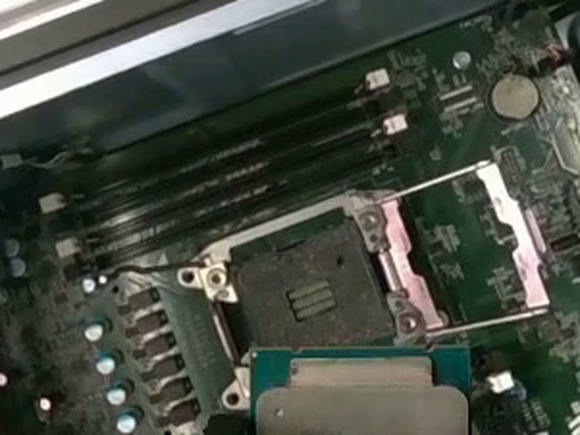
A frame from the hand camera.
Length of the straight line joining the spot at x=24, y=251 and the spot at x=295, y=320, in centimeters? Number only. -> 12.3
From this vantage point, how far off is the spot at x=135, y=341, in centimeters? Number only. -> 33.9
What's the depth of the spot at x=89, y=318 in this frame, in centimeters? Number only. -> 34.0
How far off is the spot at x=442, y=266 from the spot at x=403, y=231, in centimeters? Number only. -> 2.4
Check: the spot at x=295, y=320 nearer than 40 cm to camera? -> yes
